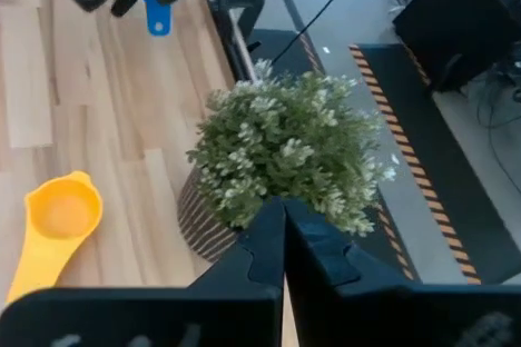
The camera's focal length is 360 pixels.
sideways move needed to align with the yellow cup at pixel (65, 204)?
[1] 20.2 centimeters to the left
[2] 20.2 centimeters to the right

1

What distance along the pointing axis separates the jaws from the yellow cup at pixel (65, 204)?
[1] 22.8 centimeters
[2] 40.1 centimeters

1

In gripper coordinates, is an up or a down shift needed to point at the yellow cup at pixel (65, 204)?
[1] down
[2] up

1

